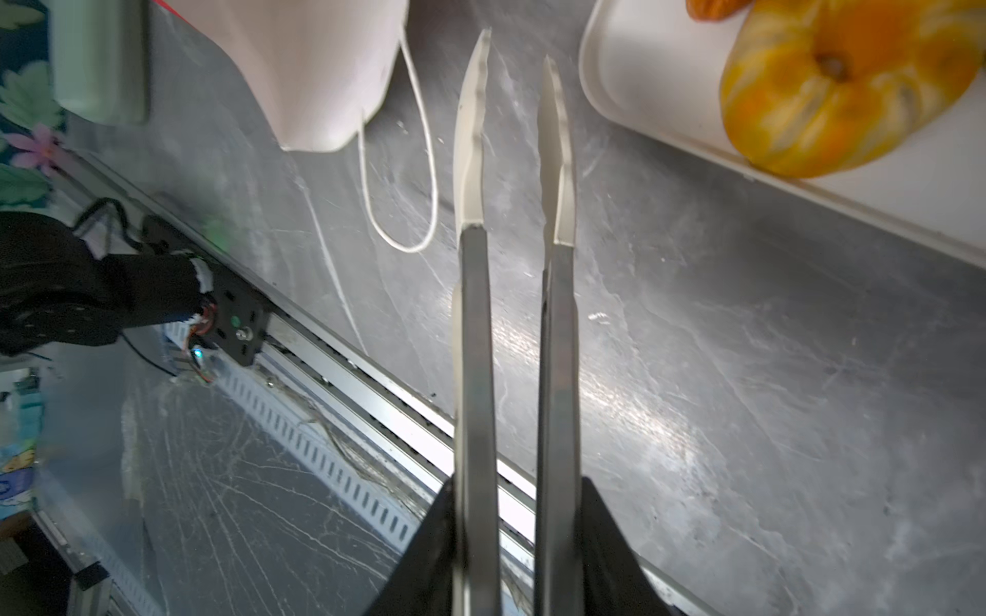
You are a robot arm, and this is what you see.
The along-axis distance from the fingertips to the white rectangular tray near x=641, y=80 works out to 176mm.
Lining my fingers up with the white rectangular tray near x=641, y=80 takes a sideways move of 77mm to the right.
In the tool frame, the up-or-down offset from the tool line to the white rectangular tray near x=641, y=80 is 103mm up.
